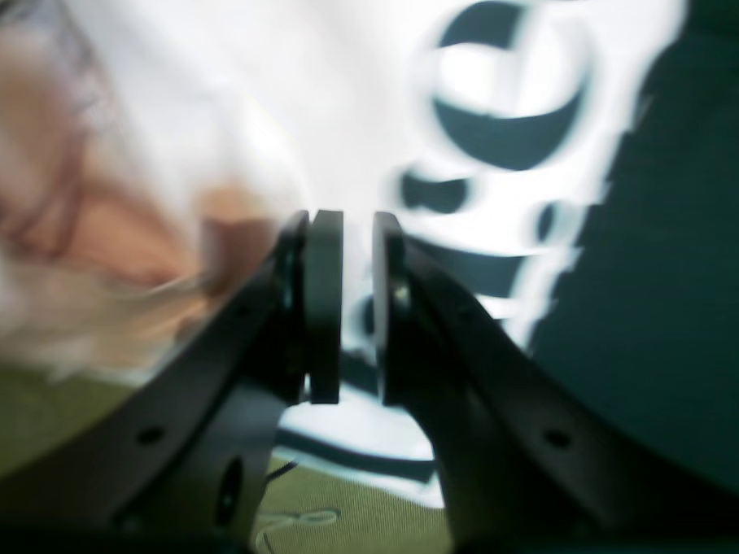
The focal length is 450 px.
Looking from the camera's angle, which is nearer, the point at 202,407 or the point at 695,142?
the point at 202,407

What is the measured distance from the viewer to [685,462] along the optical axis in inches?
9.17

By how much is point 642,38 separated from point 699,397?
16.7 centimetres

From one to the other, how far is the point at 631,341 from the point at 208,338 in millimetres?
203

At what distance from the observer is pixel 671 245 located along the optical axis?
19.8 cm

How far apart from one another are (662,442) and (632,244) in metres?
0.107

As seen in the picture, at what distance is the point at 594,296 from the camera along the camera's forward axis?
20.4 centimetres

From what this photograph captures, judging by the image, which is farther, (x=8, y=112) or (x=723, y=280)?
(x=723, y=280)

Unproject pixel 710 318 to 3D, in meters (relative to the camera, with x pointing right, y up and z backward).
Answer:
(0.156, -0.019, -0.209)

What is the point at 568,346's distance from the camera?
0.694 feet

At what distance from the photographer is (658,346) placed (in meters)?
0.213

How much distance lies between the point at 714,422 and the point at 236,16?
27.6cm

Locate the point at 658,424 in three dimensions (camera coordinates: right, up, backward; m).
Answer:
(0.143, -0.073, -0.225)

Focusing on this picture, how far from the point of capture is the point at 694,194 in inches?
7.55

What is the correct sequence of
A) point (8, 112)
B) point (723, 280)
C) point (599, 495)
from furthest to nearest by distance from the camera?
point (723, 280) > point (8, 112) > point (599, 495)

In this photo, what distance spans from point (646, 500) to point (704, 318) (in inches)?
7.96

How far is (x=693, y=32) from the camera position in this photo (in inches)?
6.81

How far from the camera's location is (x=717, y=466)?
0.234 m

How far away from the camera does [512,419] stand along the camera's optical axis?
0.060m

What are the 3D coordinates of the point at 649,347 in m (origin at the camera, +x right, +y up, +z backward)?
(0.130, -0.033, -0.213)

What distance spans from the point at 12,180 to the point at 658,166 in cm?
24.7

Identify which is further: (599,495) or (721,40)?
(721,40)

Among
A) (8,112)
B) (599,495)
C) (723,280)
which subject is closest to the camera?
(599,495)
